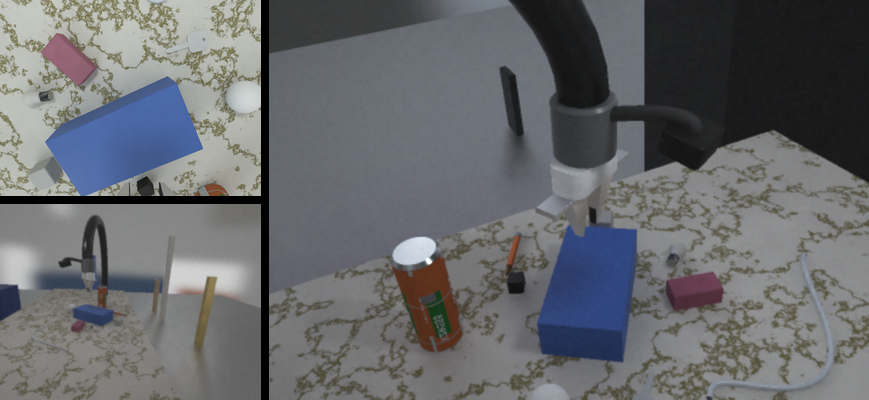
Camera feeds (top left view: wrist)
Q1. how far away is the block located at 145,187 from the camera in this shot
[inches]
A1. I'd estimate 10.8 in.

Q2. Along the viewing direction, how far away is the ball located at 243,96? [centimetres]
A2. Looks like 21.8 cm.

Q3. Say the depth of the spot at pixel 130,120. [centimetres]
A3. I'd estimate 21.2 cm.

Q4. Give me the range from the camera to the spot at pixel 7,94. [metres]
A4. The camera is 0.256 m from the spot at pixel 7,94.

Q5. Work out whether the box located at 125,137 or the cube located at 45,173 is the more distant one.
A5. The cube is further.

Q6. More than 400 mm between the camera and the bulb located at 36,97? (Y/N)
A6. N

